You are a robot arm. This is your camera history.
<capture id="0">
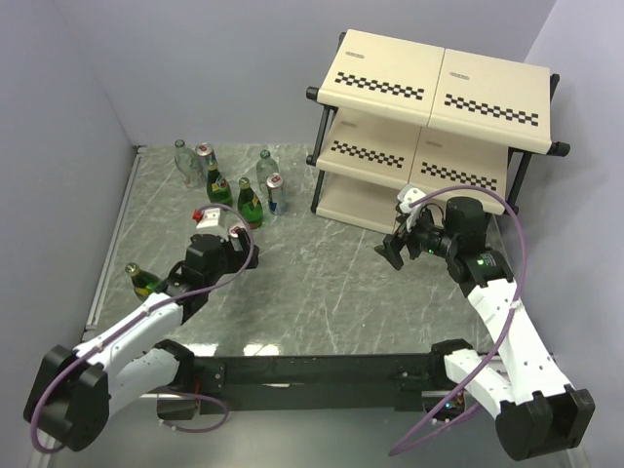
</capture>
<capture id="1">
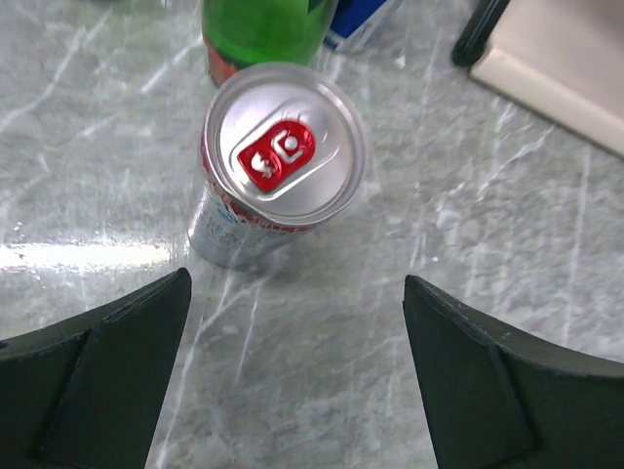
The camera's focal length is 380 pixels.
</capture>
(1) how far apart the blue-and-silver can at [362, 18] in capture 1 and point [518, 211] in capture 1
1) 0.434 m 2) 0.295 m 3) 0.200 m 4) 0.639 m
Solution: 3
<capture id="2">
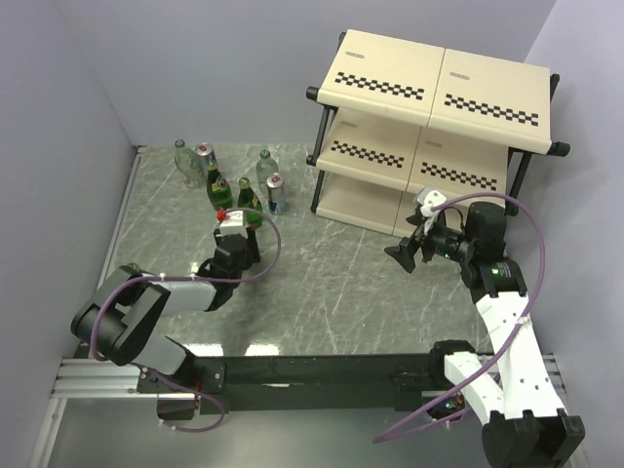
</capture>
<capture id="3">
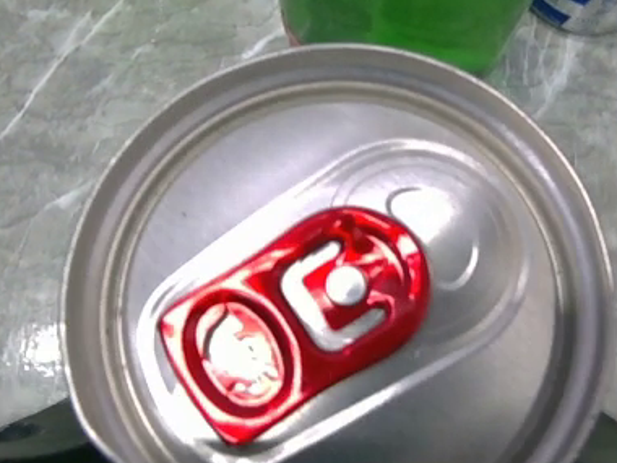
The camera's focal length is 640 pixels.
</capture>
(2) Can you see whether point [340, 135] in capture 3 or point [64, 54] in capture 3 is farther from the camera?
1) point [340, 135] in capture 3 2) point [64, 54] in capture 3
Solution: 2
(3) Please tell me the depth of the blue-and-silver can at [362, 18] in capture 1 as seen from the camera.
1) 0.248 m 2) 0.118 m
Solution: 1
